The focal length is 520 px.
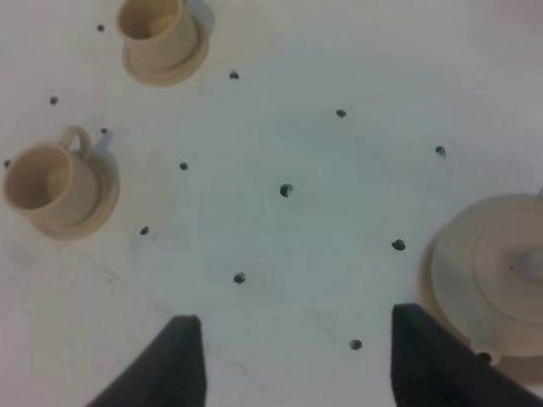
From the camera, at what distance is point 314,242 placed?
355 millimetres

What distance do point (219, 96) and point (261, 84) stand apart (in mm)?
35

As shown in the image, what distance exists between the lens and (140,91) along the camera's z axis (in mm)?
427

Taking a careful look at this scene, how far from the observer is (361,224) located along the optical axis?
0.35 m

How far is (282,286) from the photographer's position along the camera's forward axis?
34.9cm

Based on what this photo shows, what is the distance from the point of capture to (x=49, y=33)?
0.47 meters

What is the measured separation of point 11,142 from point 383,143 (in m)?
0.30

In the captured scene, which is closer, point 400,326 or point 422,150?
point 400,326

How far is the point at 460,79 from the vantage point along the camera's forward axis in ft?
1.23

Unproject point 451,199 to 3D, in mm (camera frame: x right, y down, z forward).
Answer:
(119, -3, 346)

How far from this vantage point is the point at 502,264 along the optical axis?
0.26 metres

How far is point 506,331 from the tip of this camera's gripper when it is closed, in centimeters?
18.9

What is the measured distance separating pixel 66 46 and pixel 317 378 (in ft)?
1.15

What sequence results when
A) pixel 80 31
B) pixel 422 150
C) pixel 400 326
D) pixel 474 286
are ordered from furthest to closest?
pixel 80 31 > pixel 422 150 > pixel 474 286 > pixel 400 326

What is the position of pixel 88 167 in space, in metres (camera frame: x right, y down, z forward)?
(-0.138, -0.027, 0.389)

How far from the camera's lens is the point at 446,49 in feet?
1.27

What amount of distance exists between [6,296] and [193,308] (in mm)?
146

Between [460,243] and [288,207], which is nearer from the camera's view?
[460,243]

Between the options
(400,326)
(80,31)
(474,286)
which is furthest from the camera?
(80,31)

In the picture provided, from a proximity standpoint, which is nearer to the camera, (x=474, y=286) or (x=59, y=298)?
(x=474, y=286)

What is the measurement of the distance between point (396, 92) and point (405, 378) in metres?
0.30

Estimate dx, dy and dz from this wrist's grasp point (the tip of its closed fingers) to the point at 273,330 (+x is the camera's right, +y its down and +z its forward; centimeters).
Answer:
(-0.2, 5.3, 22.0)

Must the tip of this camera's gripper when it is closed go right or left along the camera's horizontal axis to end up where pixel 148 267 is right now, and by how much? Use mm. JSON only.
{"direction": "left", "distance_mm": 93}

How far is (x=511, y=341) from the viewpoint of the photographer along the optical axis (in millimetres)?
267

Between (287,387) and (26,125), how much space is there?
30.2cm

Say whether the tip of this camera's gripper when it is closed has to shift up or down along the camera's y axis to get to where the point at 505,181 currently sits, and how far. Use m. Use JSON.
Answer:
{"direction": "up", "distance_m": 0.044}

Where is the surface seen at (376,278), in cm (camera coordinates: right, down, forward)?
(6.7, 4.9, 33.9)
